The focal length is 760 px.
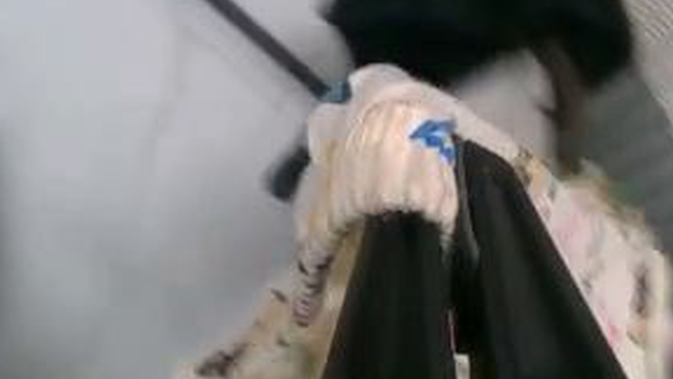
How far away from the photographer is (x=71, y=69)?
2.693 feet

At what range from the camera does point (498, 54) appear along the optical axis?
51.1cm

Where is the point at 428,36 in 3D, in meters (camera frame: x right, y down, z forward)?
(0.068, -0.111, 0.543)

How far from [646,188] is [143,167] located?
546mm

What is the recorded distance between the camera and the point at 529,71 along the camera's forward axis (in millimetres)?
501

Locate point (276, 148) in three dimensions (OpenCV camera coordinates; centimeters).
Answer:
(-6.9, -4.9, 90.7)

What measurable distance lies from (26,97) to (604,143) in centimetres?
62.4

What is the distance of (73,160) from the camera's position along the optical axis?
808mm

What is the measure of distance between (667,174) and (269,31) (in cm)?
48.6

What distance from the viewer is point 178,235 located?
2.759 feet

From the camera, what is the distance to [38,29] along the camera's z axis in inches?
32.02

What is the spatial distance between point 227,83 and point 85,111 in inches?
6.46

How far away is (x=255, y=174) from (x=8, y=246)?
0.893 ft

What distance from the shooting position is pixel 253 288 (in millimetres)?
865

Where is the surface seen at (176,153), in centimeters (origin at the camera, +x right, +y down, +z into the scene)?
(-17.6, -4.1, 85.4)

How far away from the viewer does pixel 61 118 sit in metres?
0.808

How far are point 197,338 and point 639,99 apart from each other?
0.537 m

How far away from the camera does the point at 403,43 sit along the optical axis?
57.9 cm
